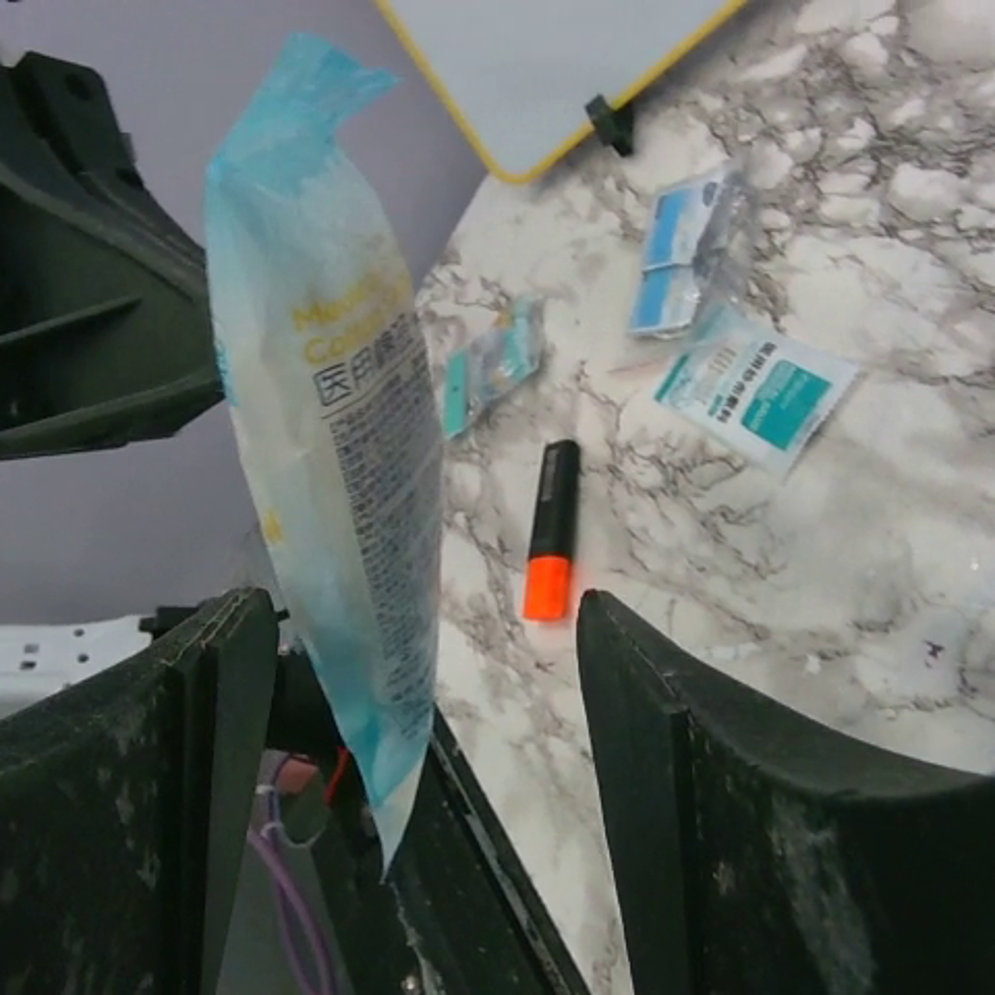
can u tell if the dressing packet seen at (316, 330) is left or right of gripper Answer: Left
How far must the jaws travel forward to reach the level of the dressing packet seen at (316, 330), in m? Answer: Approximately 0.021m
